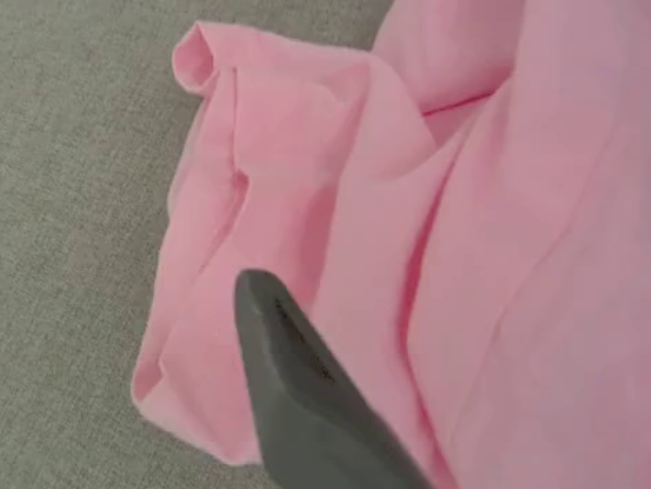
<question>Estimate the true distance between the point at (468, 437) and the point at (105, 485). Tell me briefly.</question>
<answer>It's about 4.3 inches.</answer>
<question>From the camera, how far is the point at (639, 261)? Tell me briefly.</question>
<answer>Around 6.4 inches.</answer>
<question>When you look at this photo, can you tell me which of the two, the point at (468, 437) or the point at (191, 138), is positioned farther away from the camera that took it? Tell me briefly.</question>
<answer>It would be the point at (191, 138).</answer>
